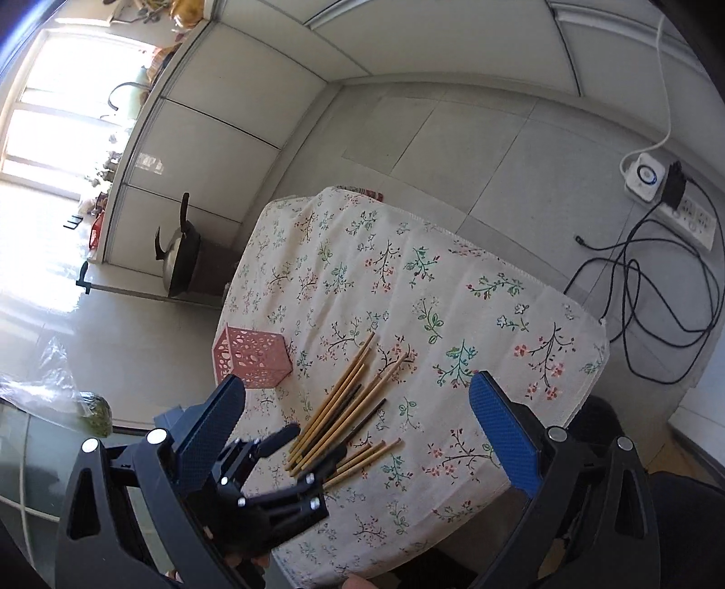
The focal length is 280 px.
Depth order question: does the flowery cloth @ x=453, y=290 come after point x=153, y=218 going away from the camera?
No.

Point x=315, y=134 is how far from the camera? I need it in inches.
44.5 inches.

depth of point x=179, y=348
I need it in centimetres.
90.6 centimetres.

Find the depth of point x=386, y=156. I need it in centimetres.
75.1 centimetres.

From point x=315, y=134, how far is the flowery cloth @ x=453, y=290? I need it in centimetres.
120.1 centimetres.

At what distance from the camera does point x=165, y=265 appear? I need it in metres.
0.932 metres.

